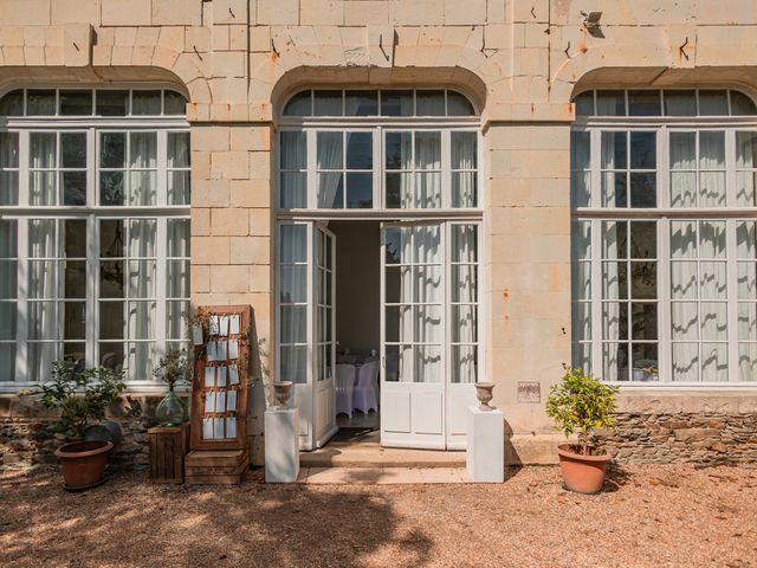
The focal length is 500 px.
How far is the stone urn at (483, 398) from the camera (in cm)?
419.5
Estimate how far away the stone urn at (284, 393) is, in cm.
418.0
